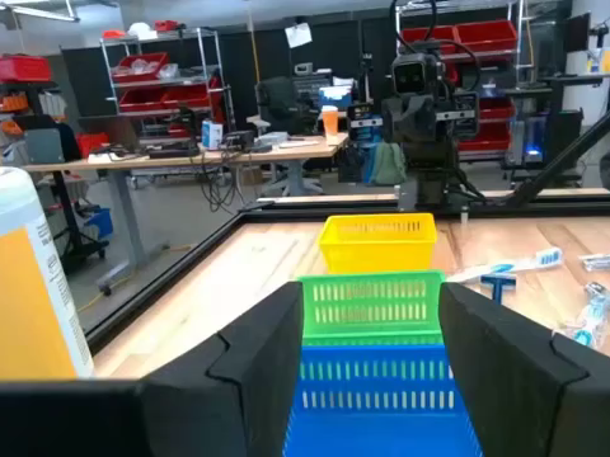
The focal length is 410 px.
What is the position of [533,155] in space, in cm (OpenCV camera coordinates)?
(216.2, -69.3, 373.0)

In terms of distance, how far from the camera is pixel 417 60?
55.1cm

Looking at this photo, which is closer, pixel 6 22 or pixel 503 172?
pixel 503 172

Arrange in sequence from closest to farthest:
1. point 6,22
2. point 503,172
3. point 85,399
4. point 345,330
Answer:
point 85,399 < point 345,330 < point 503,172 < point 6,22

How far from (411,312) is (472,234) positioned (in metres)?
0.283

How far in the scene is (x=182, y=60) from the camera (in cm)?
491.6

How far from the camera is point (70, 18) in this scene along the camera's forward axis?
16.237 ft

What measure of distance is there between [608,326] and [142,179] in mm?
5051

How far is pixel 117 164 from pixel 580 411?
2.450m

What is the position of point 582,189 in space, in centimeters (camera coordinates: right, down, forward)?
(54.9, -7.7, 76.9)

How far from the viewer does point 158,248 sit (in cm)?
321.1

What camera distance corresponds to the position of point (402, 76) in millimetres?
568

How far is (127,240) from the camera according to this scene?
9.449 ft

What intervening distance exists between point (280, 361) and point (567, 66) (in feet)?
14.570

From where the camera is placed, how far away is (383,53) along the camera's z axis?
4.435 metres

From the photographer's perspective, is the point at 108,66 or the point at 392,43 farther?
the point at 108,66

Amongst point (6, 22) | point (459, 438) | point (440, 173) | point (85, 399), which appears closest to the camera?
point (85, 399)

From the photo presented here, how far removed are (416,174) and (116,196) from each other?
8.240 feet

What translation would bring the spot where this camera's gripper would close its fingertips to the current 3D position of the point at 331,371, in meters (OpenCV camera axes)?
(0.002, 0.089, 0.205)

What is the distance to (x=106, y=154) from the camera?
2.485 m

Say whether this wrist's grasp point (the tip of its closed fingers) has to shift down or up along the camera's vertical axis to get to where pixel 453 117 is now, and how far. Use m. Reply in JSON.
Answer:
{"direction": "up", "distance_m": 0.173}

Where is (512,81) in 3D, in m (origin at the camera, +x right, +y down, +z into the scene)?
(1.985, -1.402, 3.775)

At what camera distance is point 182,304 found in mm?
535

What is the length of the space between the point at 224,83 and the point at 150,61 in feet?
2.783

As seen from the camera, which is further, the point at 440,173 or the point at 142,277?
the point at 142,277

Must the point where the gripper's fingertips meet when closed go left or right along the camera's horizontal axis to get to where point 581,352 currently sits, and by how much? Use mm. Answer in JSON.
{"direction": "right", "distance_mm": 26}

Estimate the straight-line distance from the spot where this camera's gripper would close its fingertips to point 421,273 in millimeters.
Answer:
324
